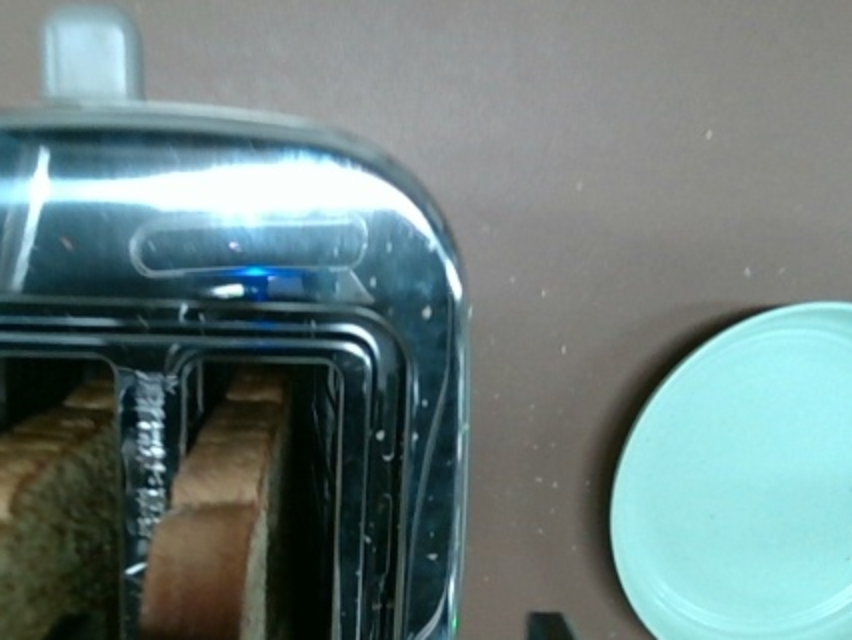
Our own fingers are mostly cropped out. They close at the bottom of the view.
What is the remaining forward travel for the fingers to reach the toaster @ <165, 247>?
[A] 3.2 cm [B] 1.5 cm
B
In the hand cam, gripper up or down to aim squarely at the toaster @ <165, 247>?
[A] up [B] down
A
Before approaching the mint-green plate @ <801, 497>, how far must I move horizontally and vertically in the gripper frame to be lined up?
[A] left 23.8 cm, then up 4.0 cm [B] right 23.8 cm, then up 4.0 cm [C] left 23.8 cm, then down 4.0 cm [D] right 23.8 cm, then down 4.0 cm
D
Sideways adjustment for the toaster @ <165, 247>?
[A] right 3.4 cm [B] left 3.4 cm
B
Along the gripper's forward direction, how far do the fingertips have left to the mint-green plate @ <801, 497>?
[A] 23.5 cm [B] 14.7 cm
A
